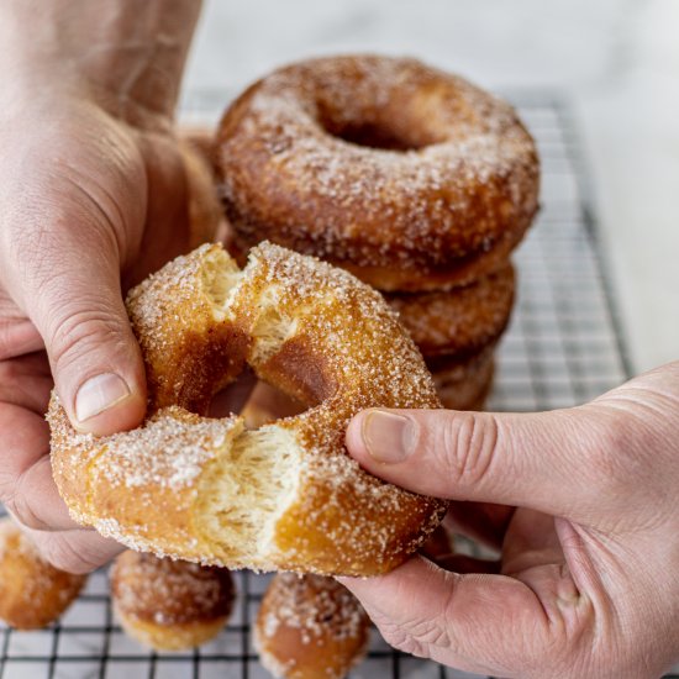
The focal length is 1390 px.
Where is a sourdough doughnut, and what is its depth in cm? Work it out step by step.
Location: (270, 462)
Edges: (82, 521), (404, 332)
Size in the image = sqrt((404 - 82)^2 + (521 - 332)^2) = 373 px
Actual size: about 10.0 cm
Depth = focal length * actual size / size in the image = 1390 * 10.0 / 373 = 37.3 cm
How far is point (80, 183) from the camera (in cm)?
43.8
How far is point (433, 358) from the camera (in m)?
0.51
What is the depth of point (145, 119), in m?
0.53
